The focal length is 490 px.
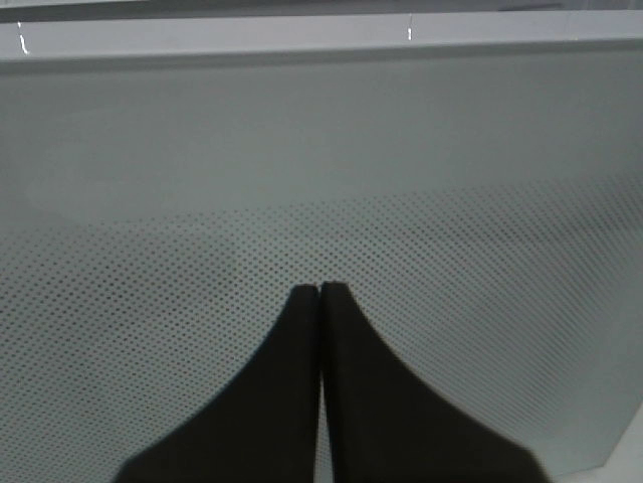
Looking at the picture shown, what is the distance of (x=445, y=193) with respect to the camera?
337 millimetres

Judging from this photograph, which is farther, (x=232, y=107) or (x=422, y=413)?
(x=232, y=107)

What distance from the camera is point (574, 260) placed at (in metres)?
0.39

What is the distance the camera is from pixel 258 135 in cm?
29.3

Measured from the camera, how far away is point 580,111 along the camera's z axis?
12.78 inches

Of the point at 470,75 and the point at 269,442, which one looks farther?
the point at 470,75

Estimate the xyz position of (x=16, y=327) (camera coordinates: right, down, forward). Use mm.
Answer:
(-194, 69, 321)

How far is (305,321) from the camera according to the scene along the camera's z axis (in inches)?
3.85

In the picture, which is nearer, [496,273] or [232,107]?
[232,107]

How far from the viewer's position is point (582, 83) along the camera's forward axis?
31.4 centimetres

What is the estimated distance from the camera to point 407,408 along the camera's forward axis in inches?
2.72

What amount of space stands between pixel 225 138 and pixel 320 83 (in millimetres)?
64

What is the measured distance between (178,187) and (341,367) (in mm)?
238

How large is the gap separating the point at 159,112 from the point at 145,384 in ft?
0.66

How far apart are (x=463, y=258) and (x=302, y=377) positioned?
1.002ft

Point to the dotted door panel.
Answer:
(452, 202)

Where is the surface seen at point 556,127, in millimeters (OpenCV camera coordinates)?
(155, -60, 327)

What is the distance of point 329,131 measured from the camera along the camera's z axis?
0.986 feet
